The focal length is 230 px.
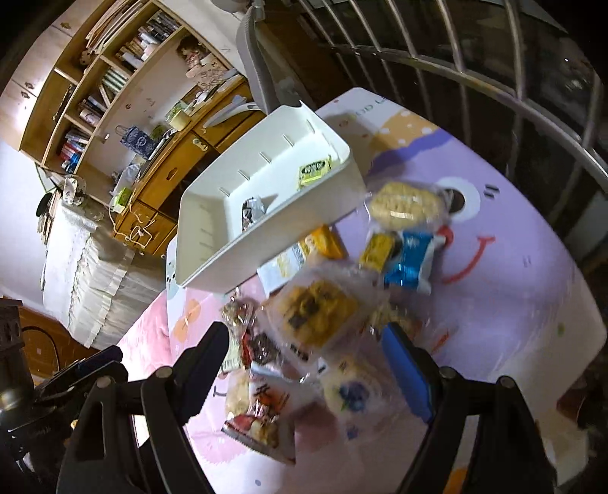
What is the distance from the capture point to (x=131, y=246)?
46.26 inches

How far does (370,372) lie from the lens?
200mm

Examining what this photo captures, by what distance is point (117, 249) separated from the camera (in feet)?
3.803

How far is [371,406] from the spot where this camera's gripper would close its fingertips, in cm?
12.3

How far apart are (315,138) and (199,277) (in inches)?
12.86

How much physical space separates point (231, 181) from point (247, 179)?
36 millimetres

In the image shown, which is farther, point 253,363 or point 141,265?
point 141,265

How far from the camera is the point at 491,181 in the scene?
0.689 feet

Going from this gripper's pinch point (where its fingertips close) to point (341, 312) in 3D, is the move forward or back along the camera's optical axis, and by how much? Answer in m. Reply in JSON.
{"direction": "forward", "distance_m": 0.098}

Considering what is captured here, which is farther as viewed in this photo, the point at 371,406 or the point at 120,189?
the point at 120,189

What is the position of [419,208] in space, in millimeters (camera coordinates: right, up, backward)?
(124, 58, -225)

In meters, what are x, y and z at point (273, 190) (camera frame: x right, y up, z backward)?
(-0.057, 0.131, -0.411)

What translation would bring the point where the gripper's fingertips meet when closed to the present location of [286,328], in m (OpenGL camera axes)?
(-0.020, -0.035, -0.112)

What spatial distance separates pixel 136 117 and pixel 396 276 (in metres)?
1.733

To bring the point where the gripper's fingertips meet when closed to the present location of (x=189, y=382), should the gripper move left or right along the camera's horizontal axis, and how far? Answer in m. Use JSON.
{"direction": "left", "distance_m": 0.043}

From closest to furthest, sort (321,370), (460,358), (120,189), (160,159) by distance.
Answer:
(460,358)
(321,370)
(160,159)
(120,189)

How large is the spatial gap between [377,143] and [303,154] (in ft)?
0.470

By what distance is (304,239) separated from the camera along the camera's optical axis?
0.304 metres

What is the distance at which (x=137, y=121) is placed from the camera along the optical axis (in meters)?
1.033

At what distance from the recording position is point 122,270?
116.0 centimetres

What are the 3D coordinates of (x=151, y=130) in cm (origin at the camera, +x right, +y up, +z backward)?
(-104.0, 89.1, -113.7)

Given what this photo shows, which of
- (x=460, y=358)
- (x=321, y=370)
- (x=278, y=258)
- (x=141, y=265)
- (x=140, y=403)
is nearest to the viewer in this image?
(x=140, y=403)

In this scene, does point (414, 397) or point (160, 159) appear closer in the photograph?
point (414, 397)

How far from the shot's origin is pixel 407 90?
1.319ft

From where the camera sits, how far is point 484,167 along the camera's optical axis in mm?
219

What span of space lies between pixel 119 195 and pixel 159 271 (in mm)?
607

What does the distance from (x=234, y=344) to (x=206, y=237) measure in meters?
0.234
